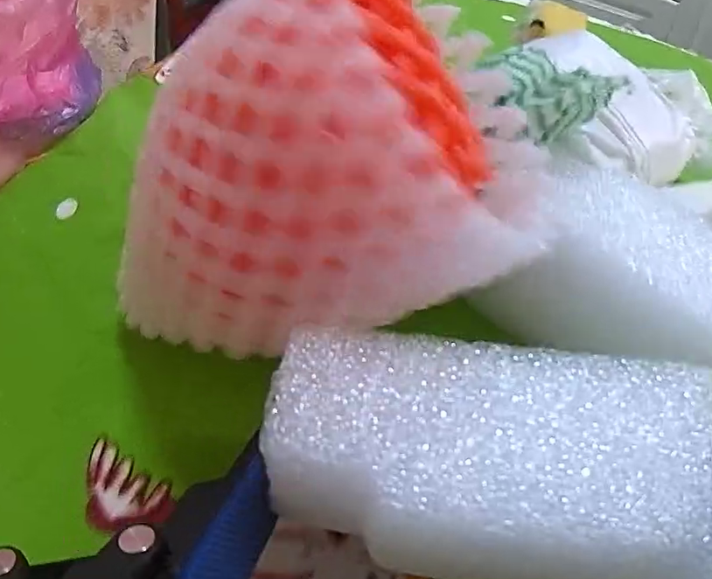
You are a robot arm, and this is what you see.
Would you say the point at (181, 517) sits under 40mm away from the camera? no
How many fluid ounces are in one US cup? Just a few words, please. Eight fluid ounces
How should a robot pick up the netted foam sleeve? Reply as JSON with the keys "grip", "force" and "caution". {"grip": "pinch the netting from both sides", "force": "light", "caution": "the soft mesh can squash, stretch or tear"}
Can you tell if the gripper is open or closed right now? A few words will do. Can't tell; only partly visible
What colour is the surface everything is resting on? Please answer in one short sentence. The surface is bright green.
